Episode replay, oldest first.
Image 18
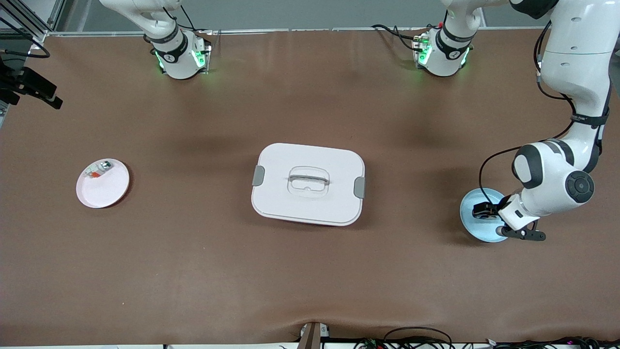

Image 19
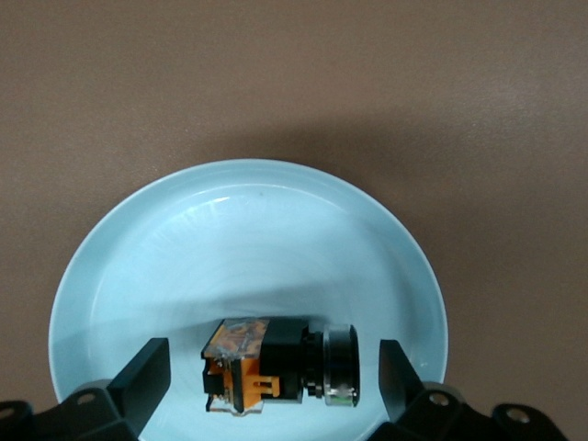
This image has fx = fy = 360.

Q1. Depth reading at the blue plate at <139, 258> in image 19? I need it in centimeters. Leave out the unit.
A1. 16.8

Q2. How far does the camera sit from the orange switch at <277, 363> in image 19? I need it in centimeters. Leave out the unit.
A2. 14.8

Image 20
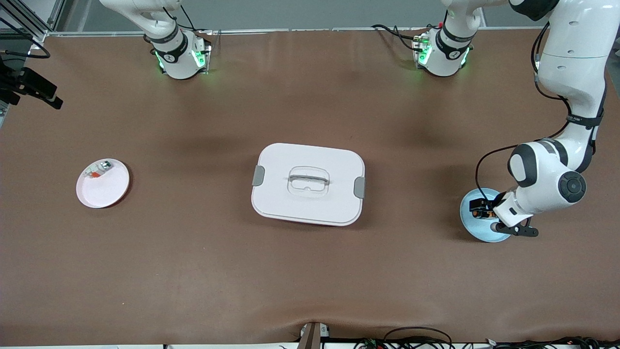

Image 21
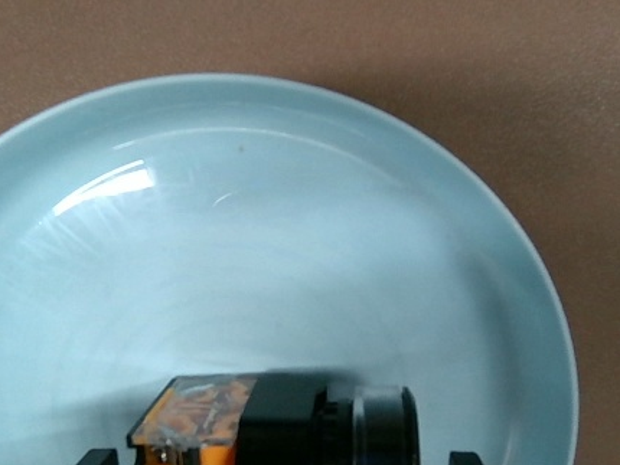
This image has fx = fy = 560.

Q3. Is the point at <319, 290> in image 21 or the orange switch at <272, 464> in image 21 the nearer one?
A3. orange switch at <272, 464> in image 21

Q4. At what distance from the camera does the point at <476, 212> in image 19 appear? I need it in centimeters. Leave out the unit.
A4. 17.9

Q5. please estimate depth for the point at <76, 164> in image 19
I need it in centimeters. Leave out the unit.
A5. 16.5

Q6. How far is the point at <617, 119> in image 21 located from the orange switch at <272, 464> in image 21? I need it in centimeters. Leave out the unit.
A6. 12.8

